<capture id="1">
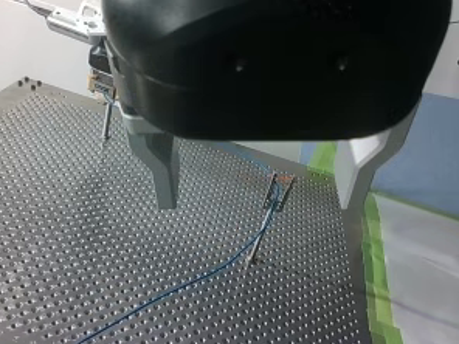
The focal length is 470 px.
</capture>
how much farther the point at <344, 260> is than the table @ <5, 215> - 137 millimeters.
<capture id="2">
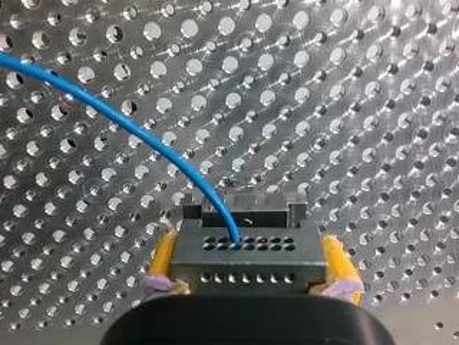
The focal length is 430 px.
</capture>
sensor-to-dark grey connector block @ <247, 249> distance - 123 millimeters.
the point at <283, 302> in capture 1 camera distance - 704 millimeters.
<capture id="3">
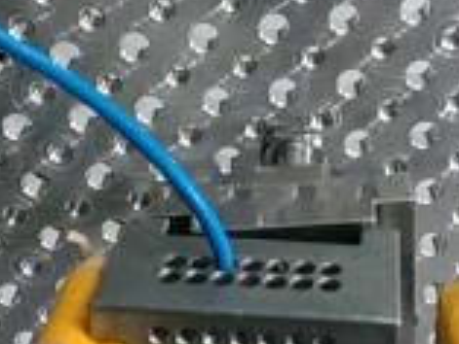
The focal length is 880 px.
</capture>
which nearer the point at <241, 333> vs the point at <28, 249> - The point at <241, 333>.
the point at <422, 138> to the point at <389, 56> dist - 28 millimeters.
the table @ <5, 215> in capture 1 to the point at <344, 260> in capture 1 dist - 564 millimeters.
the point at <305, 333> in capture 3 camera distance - 133 millimeters.
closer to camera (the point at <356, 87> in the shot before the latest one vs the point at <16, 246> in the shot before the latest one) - The point at <356, 87> in the shot before the latest one.
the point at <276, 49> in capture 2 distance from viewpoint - 234 millimeters.
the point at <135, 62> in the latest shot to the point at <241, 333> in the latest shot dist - 130 millimeters.
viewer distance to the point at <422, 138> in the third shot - 256 millimeters.
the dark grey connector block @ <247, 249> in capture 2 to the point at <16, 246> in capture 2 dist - 215 millimeters.
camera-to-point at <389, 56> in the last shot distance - 243 millimeters.
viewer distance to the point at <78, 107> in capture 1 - 1047 millimeters.
